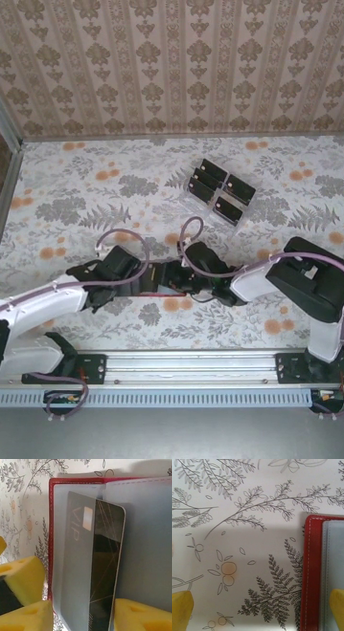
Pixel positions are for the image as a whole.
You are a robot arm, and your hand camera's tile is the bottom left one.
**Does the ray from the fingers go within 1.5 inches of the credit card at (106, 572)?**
yes

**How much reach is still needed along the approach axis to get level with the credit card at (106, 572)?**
1.2 centimetres

